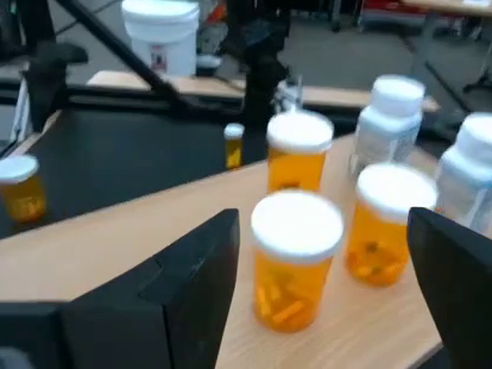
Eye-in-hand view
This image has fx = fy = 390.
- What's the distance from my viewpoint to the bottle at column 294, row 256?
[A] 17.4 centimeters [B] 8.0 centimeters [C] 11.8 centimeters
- A
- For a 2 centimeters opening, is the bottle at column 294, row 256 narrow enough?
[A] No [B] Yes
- A
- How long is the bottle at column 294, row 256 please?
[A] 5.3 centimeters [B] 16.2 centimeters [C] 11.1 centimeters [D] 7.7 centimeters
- D
